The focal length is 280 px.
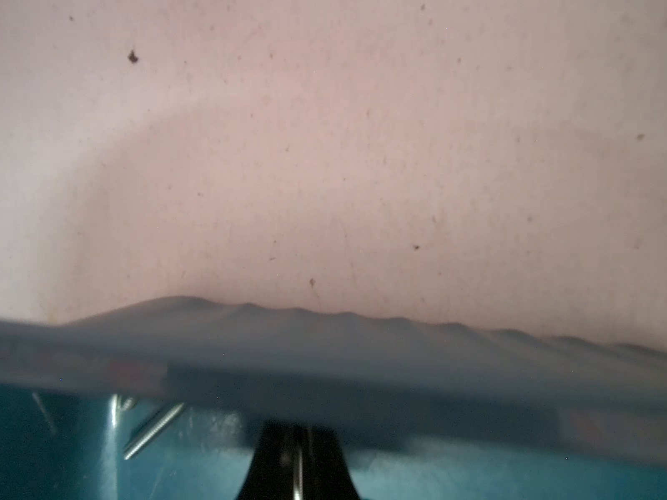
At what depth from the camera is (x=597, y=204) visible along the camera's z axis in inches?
3.74

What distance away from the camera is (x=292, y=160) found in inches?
3.59

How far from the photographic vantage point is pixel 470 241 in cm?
9.5

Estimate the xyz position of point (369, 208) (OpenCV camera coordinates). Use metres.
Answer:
(0.011, -0.013, 0.093)

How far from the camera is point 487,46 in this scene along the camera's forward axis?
0.298 ft

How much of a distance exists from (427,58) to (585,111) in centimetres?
4.9

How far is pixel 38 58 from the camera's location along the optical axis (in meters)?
0.086

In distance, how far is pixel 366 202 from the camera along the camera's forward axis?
0.305ft

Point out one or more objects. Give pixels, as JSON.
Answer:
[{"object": "screw", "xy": [298, 470]}]

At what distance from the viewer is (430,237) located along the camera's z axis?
0.309 ft

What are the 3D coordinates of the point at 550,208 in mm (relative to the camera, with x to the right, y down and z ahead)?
(67, -12, 95)

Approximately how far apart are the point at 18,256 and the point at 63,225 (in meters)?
0.021

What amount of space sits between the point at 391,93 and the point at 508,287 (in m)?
0.069

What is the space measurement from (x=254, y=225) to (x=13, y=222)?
0.293ft

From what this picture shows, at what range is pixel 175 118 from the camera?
0.292ft
